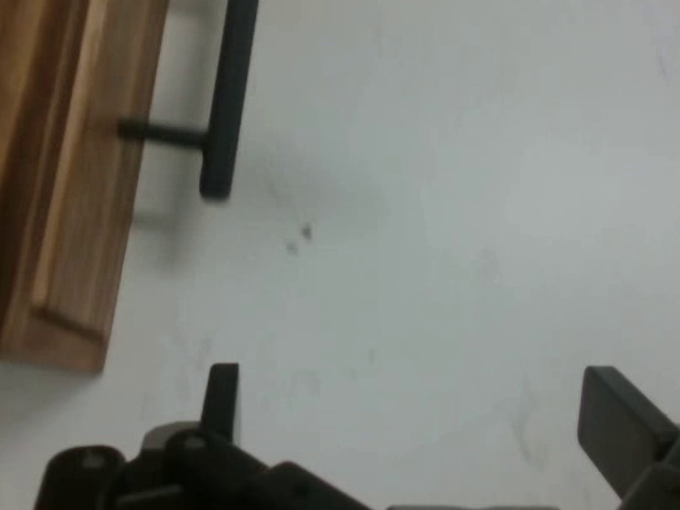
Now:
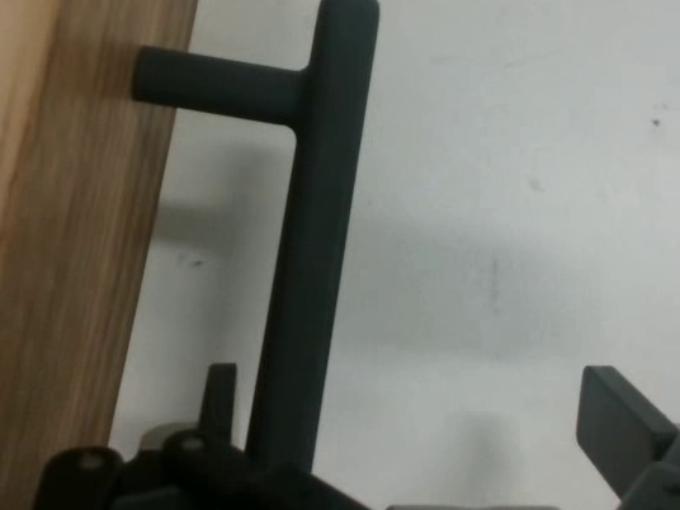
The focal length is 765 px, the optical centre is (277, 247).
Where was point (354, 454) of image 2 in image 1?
[311, 122]
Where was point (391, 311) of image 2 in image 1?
[331, 48]
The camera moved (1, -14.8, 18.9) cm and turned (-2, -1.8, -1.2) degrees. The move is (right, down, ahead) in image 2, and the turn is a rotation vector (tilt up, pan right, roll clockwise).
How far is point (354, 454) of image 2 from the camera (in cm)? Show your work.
In image 1: (311, 122)
Lens distortion: small
Corrected for the turn = (311, 122) rotated by (2, 1.8, 1.2) degrees = (338, 95)
Disparity in y = 95 − 454 = -359 px
Pixels from centre = 95 − 247 = -152 px
Depth = (focal length × move down − pixels from centre × move ahead) / disparity = (765 × (-14.8) − (-152) × 18.9) / (-359) = (-11322 − (-2872.8)) / (-359) = -8449.2 / (-359) = 23.5 cm
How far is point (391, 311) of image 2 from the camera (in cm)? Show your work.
In image 1: (331, 48)
Lens distortion: small
Corrected for the turn = (331, 48) rotated by (2, 1.8, 1.2) degrees = (360, 20)
Disparity in y = 20 − 311 = -291 px
Pixels from centre = 20 − 247 = -227 px
Depth = (focal length × move down − pixels from centre × move ahead) / disparity = (765 × (-14.8) − (-227) × 18.9) / (-291) = (-11322 − (-4290.3)) / (-291) = -7031.7 / (-291) = 24.2 cm
